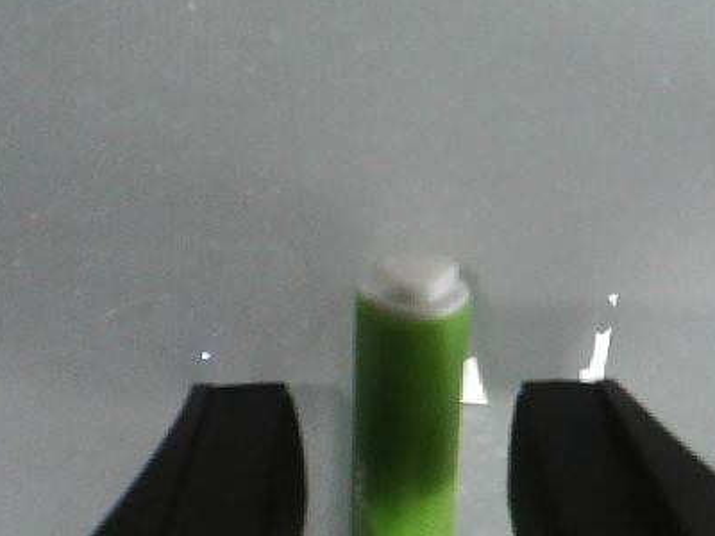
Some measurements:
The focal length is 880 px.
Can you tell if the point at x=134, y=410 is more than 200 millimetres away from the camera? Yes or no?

No.

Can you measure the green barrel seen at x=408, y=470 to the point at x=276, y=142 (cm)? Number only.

5.1

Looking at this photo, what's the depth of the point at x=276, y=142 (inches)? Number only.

4.8

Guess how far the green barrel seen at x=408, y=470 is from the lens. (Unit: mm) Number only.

129

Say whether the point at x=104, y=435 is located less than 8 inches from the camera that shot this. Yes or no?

Yes.

